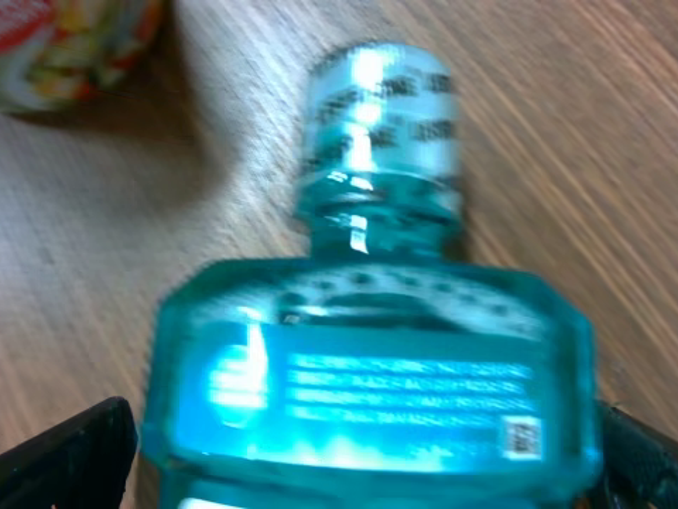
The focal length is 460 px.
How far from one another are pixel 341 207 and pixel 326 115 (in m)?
0.021

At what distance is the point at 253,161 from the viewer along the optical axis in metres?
0.117

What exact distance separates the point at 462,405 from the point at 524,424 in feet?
0.033

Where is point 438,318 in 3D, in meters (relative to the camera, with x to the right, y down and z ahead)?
(0.016, 0.010, 0.074)

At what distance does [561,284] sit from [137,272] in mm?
102

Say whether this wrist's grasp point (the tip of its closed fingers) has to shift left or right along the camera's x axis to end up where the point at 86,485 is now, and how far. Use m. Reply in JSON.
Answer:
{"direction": "left", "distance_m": 0.048}

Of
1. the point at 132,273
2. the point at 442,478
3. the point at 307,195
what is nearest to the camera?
the point at 442,478

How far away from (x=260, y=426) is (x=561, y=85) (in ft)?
0.354

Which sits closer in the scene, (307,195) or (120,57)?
(307,195)

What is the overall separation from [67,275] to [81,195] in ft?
0.068

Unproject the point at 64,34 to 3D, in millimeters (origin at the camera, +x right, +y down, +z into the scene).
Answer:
(-58, -47, 99)

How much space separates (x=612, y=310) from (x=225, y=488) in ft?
0.294

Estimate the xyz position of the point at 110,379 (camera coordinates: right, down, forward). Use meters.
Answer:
(-0.053, 0.029, 0.109)

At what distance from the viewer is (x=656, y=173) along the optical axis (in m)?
0.109

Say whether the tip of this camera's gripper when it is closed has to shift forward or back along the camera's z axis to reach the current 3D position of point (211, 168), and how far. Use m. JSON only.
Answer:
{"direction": "forward", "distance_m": 0.023}

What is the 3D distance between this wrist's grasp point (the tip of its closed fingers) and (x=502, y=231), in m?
0.056

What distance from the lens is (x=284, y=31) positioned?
0.409ft

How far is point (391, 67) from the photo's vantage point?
92 millimetres

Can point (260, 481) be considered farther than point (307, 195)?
No

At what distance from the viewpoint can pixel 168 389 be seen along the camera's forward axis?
7.6cm

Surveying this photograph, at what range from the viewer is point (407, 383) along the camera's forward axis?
7.2cm

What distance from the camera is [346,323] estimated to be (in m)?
0.075

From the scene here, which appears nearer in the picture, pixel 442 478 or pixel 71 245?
pixel 442 478

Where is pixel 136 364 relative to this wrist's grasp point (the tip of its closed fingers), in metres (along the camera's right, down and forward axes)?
(-0.051, -0.009, 0.014)

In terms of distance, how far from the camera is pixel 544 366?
0.236ft

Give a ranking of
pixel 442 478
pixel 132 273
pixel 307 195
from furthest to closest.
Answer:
pixel 132 273, pixel 307 195, pixel 442 478

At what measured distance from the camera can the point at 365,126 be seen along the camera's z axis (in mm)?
90
